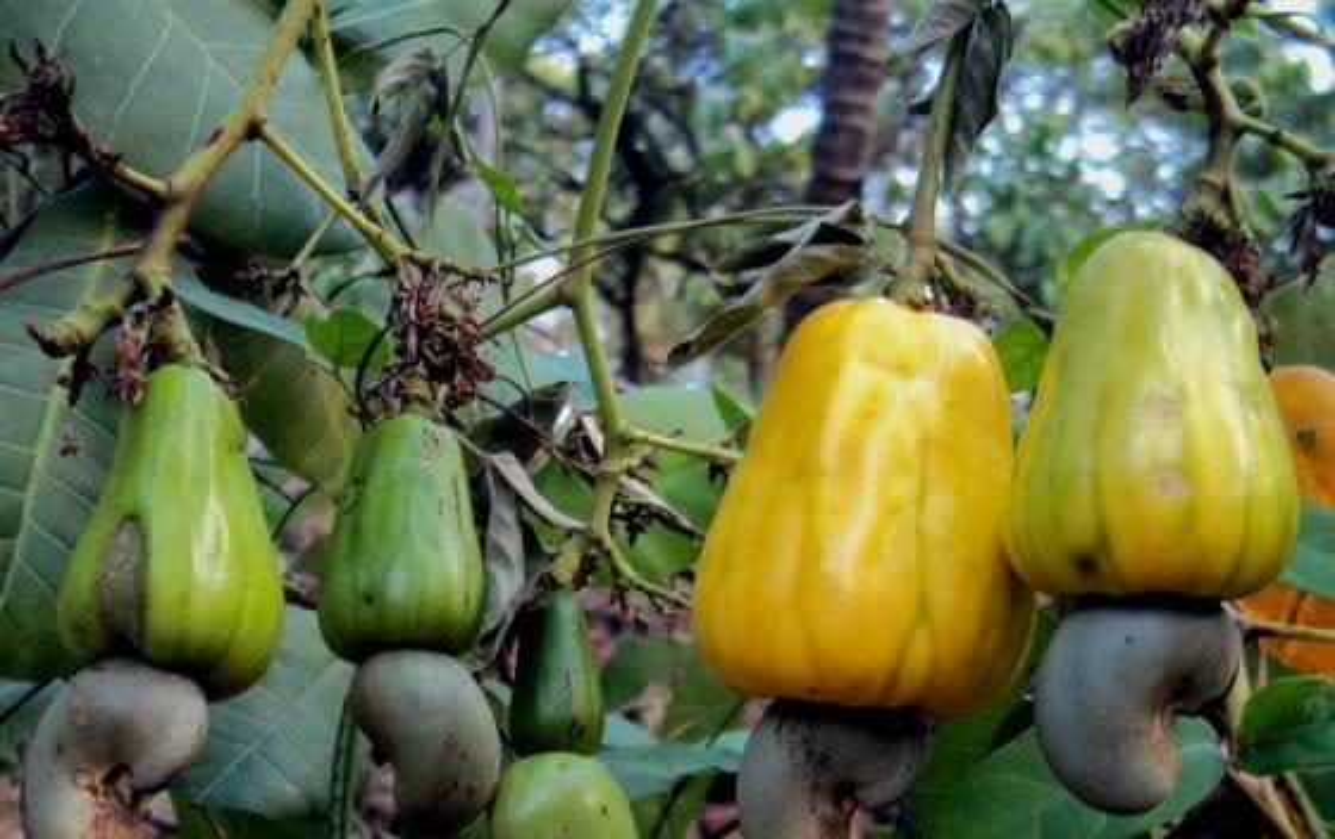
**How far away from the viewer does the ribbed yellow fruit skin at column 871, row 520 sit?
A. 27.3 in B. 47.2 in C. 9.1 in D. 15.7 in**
D

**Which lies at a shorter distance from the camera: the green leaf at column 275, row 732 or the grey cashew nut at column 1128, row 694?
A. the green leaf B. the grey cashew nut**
B

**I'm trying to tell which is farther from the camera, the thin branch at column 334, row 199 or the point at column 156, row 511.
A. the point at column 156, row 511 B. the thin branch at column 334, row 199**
B

